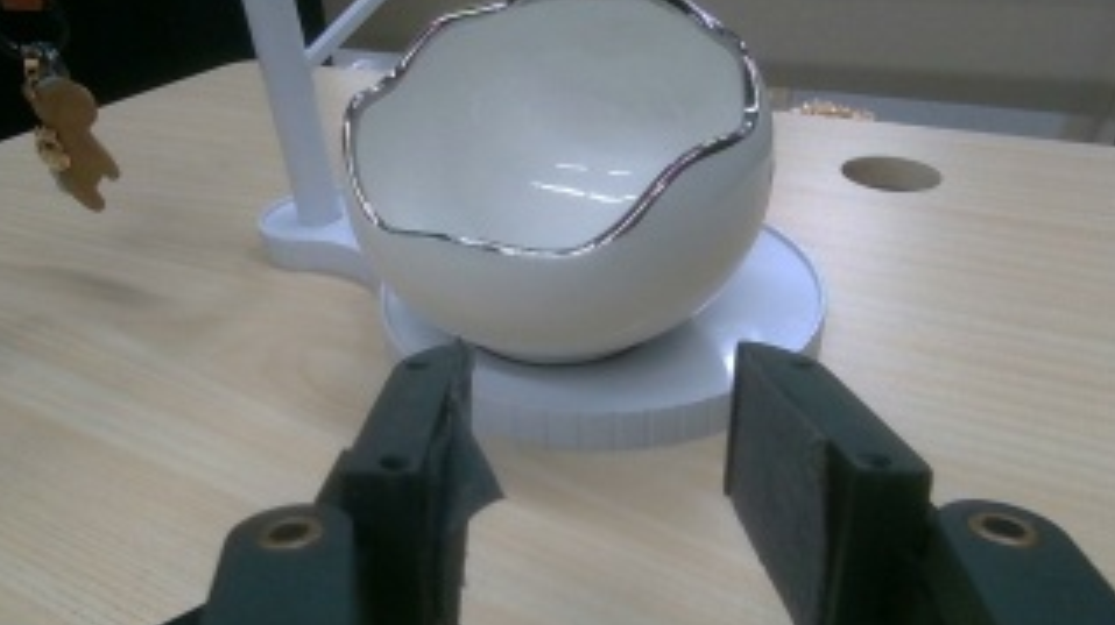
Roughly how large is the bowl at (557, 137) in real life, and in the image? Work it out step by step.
Real span ≈ 12.1 cm
Edges: (369, 257), (761, 81)
Span in pixels = √((761 - 369)² + (257 - 81)²) = 430 px
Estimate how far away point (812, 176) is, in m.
0.400
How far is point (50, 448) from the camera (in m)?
0.248
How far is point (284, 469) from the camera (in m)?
0.234
